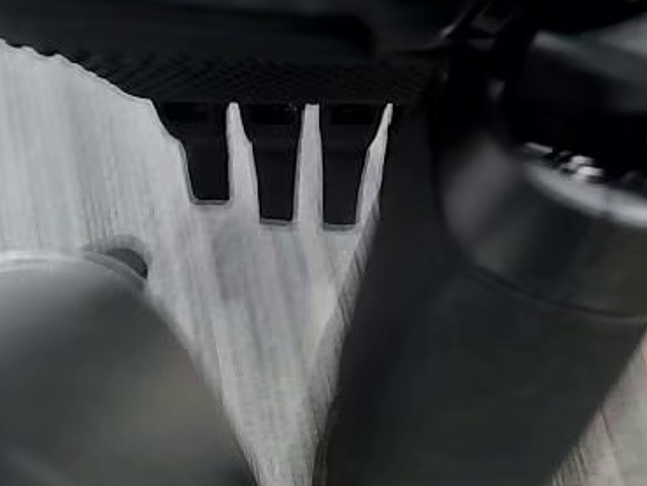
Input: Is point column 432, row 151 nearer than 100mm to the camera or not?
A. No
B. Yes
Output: B
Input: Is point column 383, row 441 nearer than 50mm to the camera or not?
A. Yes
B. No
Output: B
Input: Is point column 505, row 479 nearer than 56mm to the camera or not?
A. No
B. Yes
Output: A
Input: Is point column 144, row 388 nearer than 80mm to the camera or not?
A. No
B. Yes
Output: A
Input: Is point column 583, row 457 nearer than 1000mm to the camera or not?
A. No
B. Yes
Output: B
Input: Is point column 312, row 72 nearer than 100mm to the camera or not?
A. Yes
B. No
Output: A
